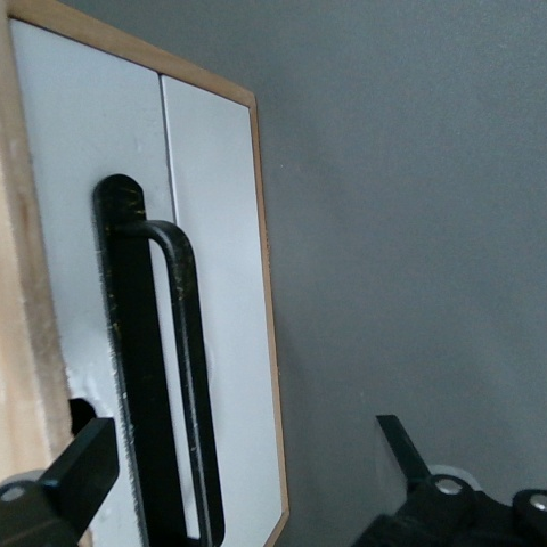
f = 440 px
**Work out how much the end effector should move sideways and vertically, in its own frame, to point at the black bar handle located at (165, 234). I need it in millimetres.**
Shift 36 mm to the left and 79 mm up.

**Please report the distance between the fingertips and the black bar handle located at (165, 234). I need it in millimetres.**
Close to 92 mm.

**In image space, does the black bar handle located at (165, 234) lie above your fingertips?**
Yes.

